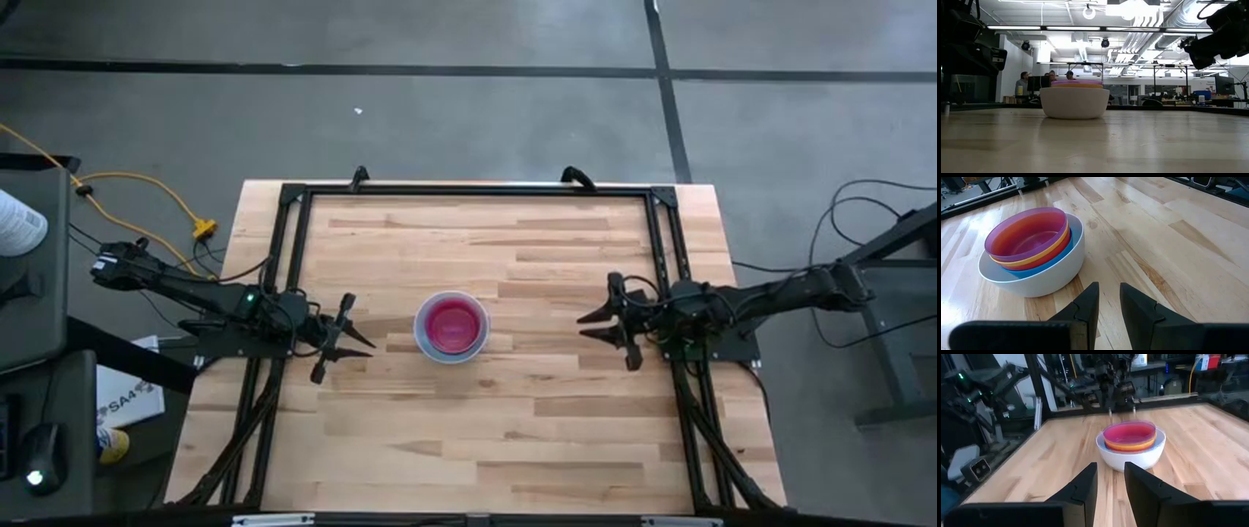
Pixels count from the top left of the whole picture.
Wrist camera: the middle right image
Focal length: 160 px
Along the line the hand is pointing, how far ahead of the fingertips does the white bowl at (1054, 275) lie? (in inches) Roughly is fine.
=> around 3 inches
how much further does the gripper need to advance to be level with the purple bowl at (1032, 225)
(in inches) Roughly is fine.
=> around 7 inches
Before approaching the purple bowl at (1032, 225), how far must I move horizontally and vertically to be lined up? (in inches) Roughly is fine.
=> left by 5 inches and up by 1 inch
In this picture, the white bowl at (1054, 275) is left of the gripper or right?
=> left
